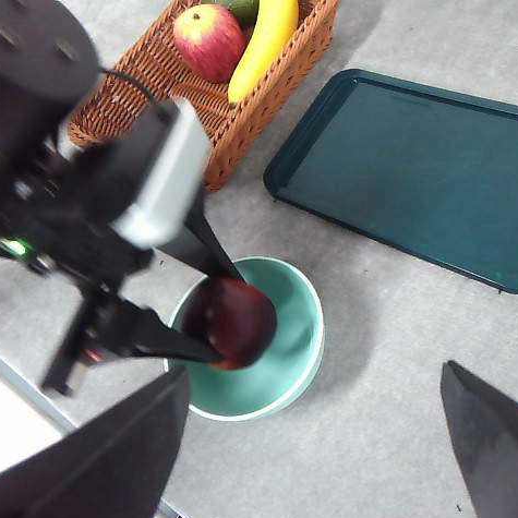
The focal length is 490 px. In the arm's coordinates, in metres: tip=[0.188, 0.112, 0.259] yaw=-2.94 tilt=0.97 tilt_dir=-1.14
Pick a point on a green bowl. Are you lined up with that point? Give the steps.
Green bowl: pixel (254, 392)
Where the gripper would land if lowered straight down: (429, 496)
Offset right in the image ≈ -0.119 m
Offset up in the image ≈ 0.072 m
Image right, in the arm's axes = (cos(yaw), sin(yaw)) = (cos(-2.94), sin(-2.94)) = (-0.980, -0.200)
Image up, in the arm's axes = (-sin(yaw), cos(yaw)) = (0.200, -0.980)
Move = offset right × image right + offset up × image up = -0.119 × (-0.980, -0.200) + 0.072 × (0.200, -0.980) = (0.131, -0.047) m
New position = tip + move = (0.188, 0.112) + (0.131, -0.047) = (0.319, 0.065) m
Distance to move = √(0.131² + (-0.047)²) = 0.139 m
Lined up (within 0.02 m)? 0.139 ≥ 0.02, so no
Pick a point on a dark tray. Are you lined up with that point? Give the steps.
Dark tray: pixel (477, 185)
Where the gripper would land if lowered straight down: (429, 496)
Offset right in the image ≈ 0.067 m
Offset up in the image ≈ 0.228 m
Image right, in the arm's axes = (cos(yaw), sin(yaw)) = (cos(-2.94), sin(-2.94)) = (-0.980, -0.200)
Image up, in the arm's axes = (-sin(yaw), cos(yaw)) = (0.200, -0.980)
Move = offset right × image right + offset up × image up = 0.067 × (-0.980, -0.200) + 0.228 × (0.200, -0.980) = (-0.020, -0.237) m
New position = tip + move = (0.188, 0.112) + (-0.020, -0.237) = (0.168, -0.125) m
Distance to move = √((-0.020)² + (-0.237)²) = 0.238 m
Lined up (within 0.02 m)? 0.238 ≥ 0.02, so no
